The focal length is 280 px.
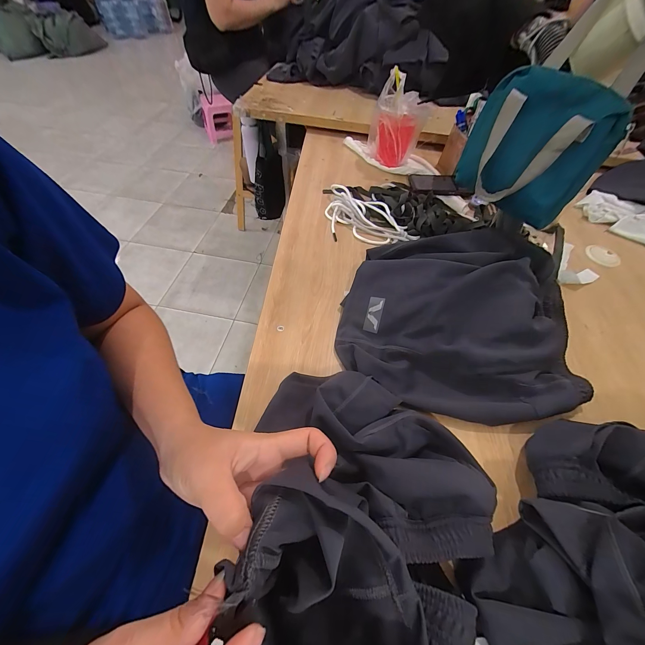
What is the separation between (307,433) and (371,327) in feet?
0.888

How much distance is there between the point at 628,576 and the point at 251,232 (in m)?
1.884

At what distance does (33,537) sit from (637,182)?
1269 mm

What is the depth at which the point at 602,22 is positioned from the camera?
373mm

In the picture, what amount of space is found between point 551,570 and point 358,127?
1.017m

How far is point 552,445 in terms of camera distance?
1.122 ft

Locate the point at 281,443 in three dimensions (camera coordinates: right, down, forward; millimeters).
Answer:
(-31, 92, 215)

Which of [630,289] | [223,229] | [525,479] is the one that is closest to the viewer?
[525,479]

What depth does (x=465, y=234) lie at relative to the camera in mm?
452

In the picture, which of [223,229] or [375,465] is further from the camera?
[223,229]

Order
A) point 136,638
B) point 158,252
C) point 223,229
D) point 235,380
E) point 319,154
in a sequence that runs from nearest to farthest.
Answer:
point 136,638, point 235,380, point 319,154, point 158,252, point 223,229

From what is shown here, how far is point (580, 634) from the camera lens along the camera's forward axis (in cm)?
24.1

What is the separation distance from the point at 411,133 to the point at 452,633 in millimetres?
927

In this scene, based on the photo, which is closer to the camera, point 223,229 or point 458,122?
point 458,122

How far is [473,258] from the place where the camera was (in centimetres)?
45.1

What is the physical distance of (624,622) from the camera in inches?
8.69

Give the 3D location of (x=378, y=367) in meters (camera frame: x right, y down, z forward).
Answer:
(0.083, 0.066, 0.419)

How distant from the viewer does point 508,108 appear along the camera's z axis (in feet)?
1.373

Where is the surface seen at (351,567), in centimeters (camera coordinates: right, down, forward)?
(2.4, 20.2, 23.3)

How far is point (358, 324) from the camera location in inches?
18.56

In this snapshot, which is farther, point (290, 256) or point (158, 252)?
point (158, 252)

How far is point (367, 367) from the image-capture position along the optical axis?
0.423 m

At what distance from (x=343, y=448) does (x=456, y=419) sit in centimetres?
17.9
